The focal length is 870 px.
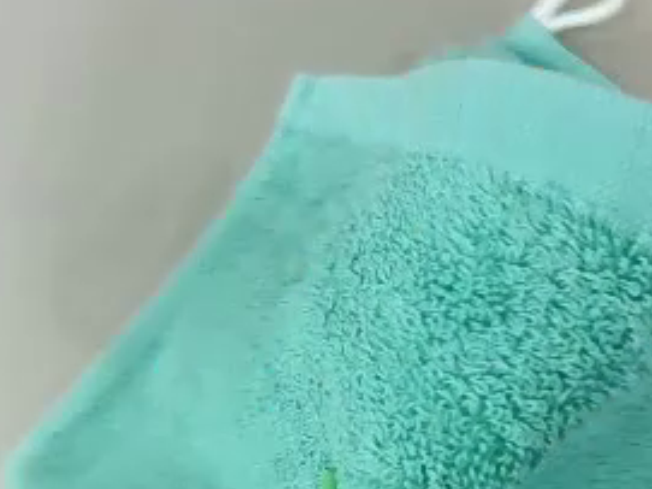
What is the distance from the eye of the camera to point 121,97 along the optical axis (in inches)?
12.75

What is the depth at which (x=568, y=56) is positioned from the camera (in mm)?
277

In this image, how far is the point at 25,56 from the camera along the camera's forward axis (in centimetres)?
33.6

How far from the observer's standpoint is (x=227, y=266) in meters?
0.28

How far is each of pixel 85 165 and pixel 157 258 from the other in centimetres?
4.8

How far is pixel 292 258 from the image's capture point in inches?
10.79

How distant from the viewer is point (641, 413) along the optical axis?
251 millimetres

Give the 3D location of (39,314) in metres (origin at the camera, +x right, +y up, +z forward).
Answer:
(-0.114, -0.027, 0.334)

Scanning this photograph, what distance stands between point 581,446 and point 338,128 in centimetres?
12.7

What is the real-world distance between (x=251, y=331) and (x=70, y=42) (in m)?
0.14

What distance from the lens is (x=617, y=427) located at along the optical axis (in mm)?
253

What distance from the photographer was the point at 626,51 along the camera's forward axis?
277mm

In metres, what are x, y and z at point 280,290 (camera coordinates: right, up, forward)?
(-0.014, -0.014, 0.271)

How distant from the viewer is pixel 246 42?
12.24 inches

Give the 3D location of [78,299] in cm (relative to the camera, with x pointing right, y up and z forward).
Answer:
(-9.7, -2.1, 32.9)
